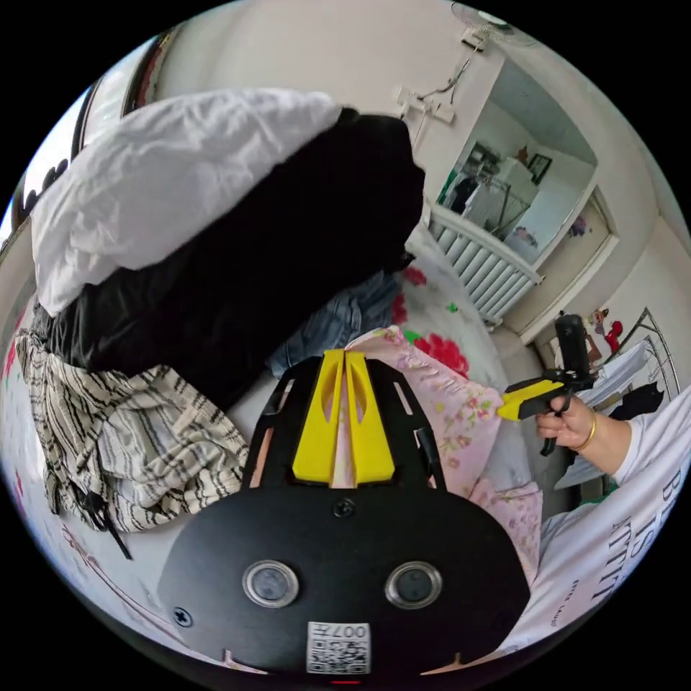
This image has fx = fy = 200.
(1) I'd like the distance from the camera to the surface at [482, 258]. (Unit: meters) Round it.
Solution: 1.20 m
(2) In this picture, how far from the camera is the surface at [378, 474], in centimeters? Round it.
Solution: 6 cm
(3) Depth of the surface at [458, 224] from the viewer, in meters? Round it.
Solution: 1.01 m
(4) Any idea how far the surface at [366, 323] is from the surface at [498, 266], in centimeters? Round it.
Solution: 157 cm
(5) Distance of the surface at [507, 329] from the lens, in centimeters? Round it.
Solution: 211 cm
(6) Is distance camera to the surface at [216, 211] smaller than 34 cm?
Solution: Yes
